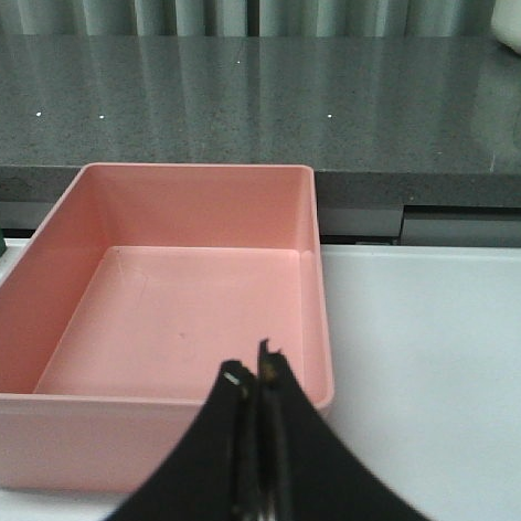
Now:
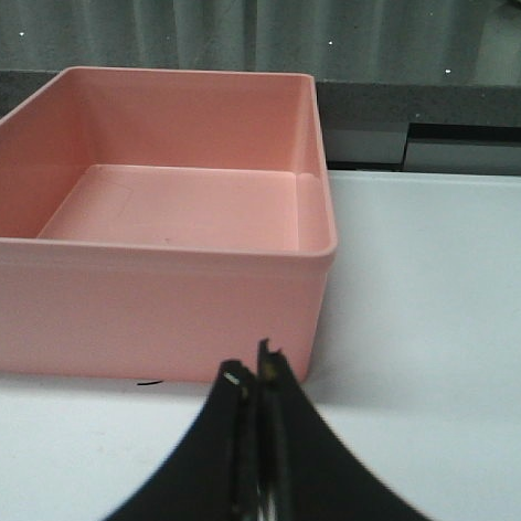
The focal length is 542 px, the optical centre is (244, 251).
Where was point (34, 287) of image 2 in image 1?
[69, 429]
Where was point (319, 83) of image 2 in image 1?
[318, 172]
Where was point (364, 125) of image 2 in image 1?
[362, 205]
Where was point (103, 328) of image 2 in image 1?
[129, 457]
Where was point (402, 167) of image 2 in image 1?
[399, 240]
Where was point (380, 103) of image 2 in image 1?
[376, 187]
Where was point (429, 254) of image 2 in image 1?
[424, 344]
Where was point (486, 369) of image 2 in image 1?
[473, 474]
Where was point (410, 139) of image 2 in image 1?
[406, 216]
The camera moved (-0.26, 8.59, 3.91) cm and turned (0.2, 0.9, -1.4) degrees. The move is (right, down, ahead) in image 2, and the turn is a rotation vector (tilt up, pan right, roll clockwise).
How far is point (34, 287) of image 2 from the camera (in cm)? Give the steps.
Match in image 1: (69, 429)
Lens distortion: small
Without the rotation = (69, 429) rotated by (-0.2, -0.9, 1.4) degrees = (55, 428)
Parallax in y = 428 − 287 = 141 px
Pixels from centre = 428 − 251 = 177 px
Depth = (focal length × move down − pixels from centre × move ahead) ÷ parallax = (542 × 8.59 − 177 × 3.91) ÷ 141 = (4655.78 − 692.07) ÷ 141 = 3963.71 ÷ 141 = 28.1 cm
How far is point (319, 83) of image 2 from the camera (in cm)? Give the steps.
Match in image 1: (318, 172)
Lens distortion: small
Without the rotation = (318, 172) rotated by (-0.2, -0.9, 1.4) degrees = (311, 176)
Parallax in y = 176 − 83 = 93 px
Pixels from centre = 176 − 251 = -75 px
Depth = (focal length × move down − pixels from centre × move ahead) ÷ parallax = (542 × 8.59 − (-75) × 3.91) ÷ 93 = (4655.78 − (-293.25)) ÷ 93 = 4949.03 ÷ 93 = 53.2 cm
